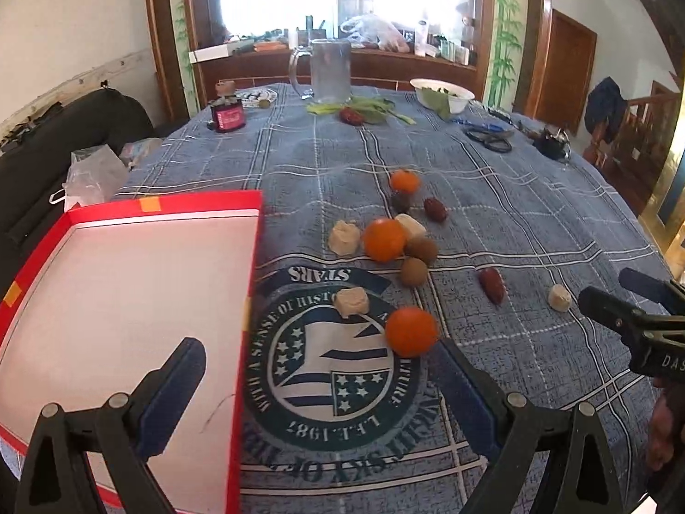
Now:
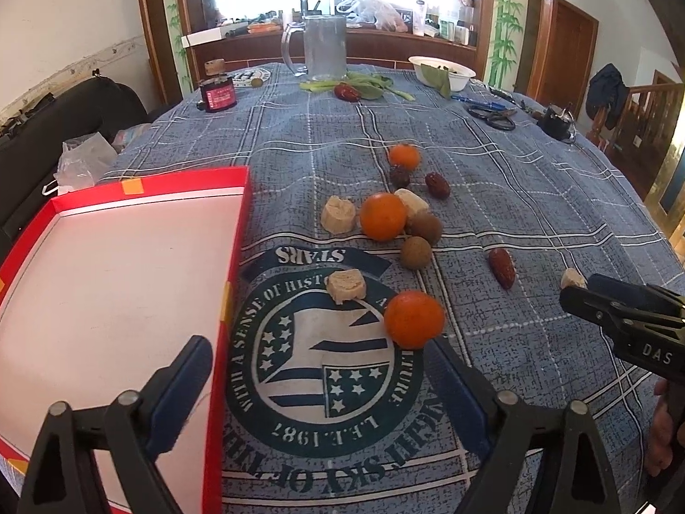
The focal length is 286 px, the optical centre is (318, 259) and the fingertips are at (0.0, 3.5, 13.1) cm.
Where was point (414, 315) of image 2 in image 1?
[411, 328]
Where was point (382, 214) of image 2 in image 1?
[383, 238]
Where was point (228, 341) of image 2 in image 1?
[247, 350]
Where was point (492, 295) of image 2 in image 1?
[482, 310]
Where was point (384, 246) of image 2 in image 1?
[385, 266]
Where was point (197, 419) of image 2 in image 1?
[219, 418]
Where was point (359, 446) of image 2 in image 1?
[363, 441]
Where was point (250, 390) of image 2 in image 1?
[267, 392]
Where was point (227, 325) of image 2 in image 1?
[246, 335]
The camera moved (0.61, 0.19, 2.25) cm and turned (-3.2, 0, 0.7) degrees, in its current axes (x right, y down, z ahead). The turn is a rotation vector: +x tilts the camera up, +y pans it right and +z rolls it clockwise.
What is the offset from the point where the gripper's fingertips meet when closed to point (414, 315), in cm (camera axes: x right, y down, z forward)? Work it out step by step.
Match in image 1: (411, 328)
Lens distortion: small
With the camera's turn undone = (411, 328) rotated by (3.2, 0, -0.7) degrees = (411, 310)
Parallax in y = 310 - 315 = -5 px, too small to triangulate
Depth: about 13.7 cm
Right of the camera: about 4.8 cm
Down from the camera: about 2.8 cm
Offset = (right, down, depth) - fingertips = (4.8, 2.8, 13.7) - (0.0, 3.5, 13.1) = (4.8, -0.7, 0.6) cm
Would closing now pinch that exact spot? maybe
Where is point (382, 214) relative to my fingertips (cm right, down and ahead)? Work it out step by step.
Match in image 1: (383, 238)
Lens distortion: small
With the camera's turn undone = (383, 238) rotated by (3.2, 0, -0.7) degrees = (383, 221)
Parallax in y = 221 - 214 = 7 px, too small to triangulate
Depth: about 18.6 cm
Right of the camera: about 4.3 cm
Down from the camera: about -3.0 cm
Offset = (right, down, depth) - fingertips = (4.3, -3.0, 18.6) - (0.0, 3.5, 13.1) = (4.3, -6.5, 5.5) cm
Would closing now pinch that exact spot? no
